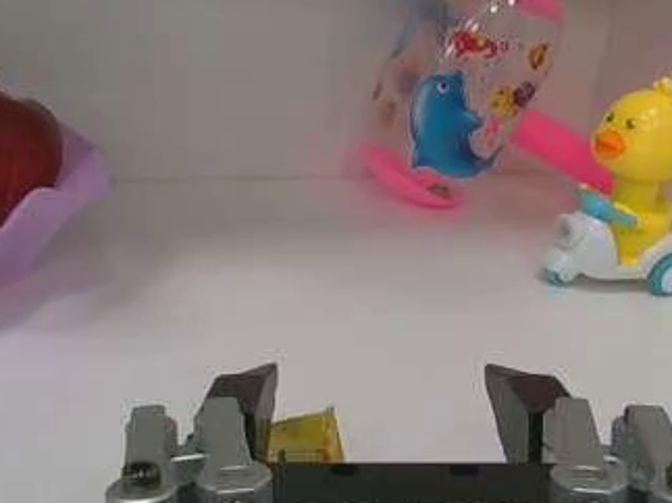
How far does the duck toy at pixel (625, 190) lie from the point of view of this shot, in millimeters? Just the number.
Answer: 458
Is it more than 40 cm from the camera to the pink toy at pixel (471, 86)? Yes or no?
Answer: yes
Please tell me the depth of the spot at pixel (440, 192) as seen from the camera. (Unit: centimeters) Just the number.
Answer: 57.6
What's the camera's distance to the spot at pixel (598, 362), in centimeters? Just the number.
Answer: 40.2
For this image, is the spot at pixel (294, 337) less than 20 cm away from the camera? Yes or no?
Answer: no
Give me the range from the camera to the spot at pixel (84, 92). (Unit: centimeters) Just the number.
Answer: 52.1
